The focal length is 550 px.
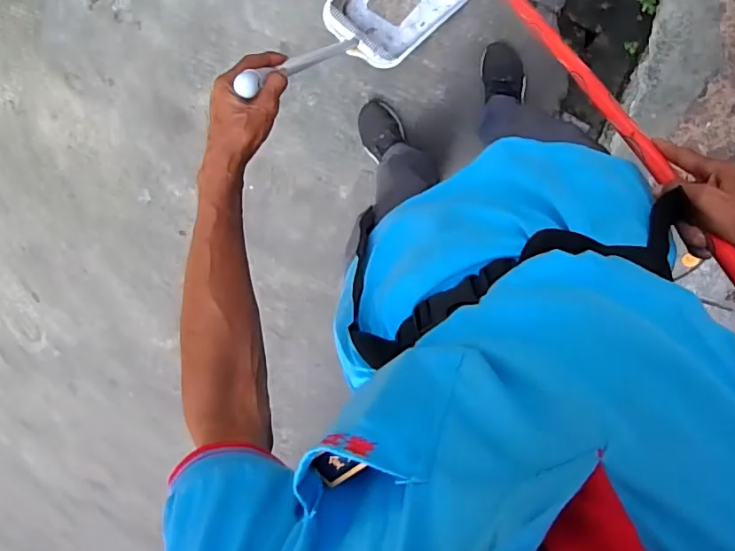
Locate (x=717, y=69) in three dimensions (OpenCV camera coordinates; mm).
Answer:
(812, -476, 1021)

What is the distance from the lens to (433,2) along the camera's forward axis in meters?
1.143

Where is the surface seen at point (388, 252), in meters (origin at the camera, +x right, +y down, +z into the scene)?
(0.020, -0.022, 0.517)

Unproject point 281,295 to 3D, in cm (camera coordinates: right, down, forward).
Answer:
(-24.9, 6.2, 157.4)

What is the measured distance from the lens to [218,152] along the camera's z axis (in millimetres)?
484

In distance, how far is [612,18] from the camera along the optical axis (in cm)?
109.8

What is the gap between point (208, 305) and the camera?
17.50 inches

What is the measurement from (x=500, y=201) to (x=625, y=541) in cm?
34.2

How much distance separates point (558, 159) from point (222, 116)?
1.073 feet

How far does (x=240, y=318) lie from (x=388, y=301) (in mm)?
127

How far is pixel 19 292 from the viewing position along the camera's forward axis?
1.733 meters

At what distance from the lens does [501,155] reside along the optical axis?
0.522 meters

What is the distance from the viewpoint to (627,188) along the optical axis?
0.464m

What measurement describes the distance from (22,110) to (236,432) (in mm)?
1527

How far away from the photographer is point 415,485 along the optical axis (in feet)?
0.785

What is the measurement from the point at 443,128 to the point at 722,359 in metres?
1.089

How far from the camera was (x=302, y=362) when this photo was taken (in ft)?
5.253
